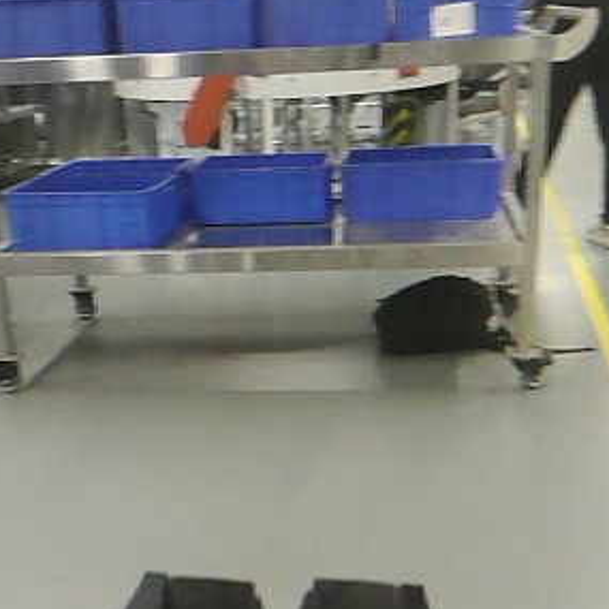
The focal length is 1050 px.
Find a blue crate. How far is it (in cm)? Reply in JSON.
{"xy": [432, 180], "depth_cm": 283.6}
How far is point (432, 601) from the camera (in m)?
1.83
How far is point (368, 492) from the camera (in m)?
2.21
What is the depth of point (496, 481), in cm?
221.9
